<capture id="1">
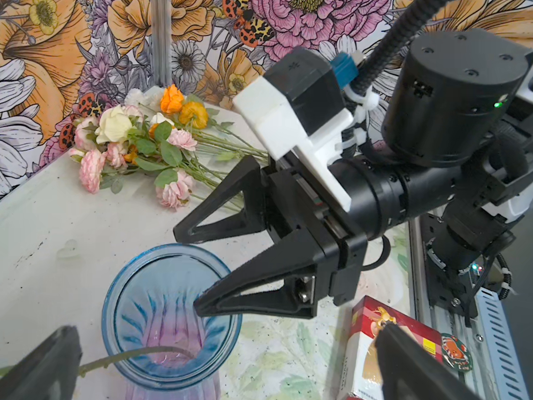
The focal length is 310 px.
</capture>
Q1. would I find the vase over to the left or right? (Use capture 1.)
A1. Left

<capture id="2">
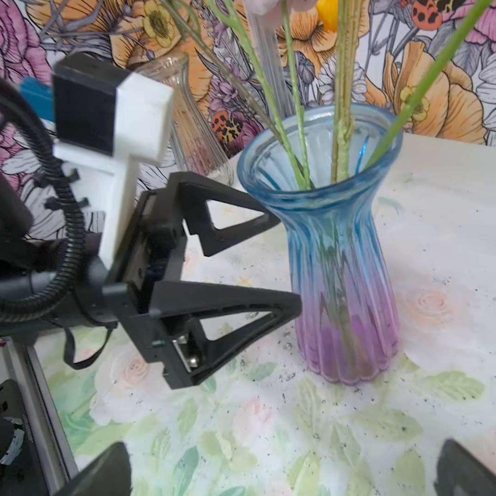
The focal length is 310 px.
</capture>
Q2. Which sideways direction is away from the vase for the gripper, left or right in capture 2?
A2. Left

